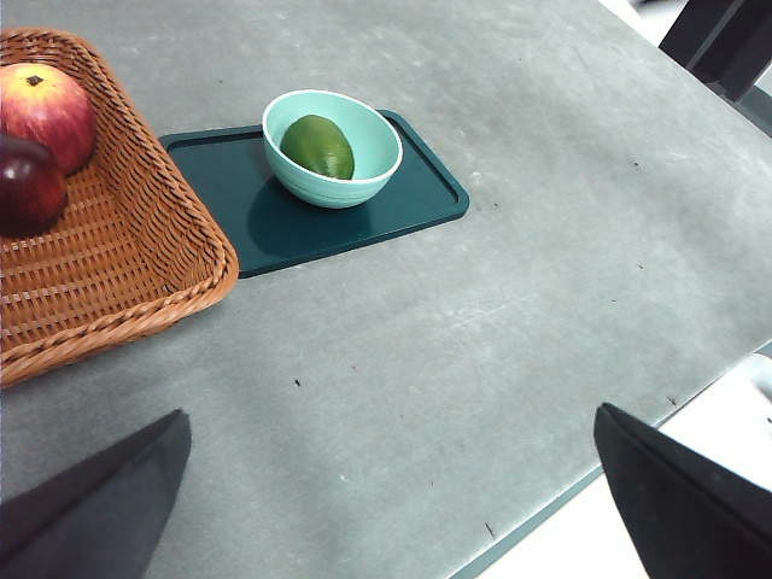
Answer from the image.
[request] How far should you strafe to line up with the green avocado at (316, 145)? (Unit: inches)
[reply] Best guess: 3in to the left.
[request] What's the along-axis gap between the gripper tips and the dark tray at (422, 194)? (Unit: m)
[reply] About 0.43m.
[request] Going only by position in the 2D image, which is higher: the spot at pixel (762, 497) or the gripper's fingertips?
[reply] The gripper's fingertips are higher in the 2D image.
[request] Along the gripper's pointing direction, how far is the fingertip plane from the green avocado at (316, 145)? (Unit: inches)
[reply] 14in more.
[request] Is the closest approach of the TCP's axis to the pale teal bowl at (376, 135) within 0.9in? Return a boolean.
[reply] false
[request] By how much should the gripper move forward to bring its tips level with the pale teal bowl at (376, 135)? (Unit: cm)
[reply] 41cm.
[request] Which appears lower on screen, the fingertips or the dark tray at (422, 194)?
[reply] In the camera image, the fingertips appear lower than the dark tray at (422, 194).
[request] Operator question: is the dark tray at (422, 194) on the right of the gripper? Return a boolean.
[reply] true
